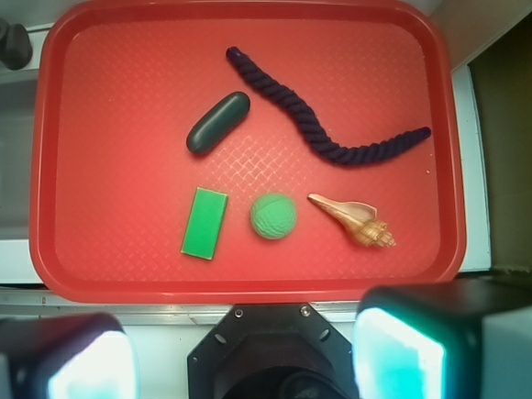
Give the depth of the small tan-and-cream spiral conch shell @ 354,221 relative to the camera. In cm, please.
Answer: 27.1 centimeters
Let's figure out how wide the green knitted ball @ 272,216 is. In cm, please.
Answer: 3.9 centimeters
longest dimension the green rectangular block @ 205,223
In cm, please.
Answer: 6.2 centimeters
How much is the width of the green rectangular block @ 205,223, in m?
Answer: 0.029 meters
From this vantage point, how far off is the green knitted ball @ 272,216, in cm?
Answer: 25.4 centimeters
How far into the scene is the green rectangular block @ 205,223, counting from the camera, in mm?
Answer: 277 millimeters
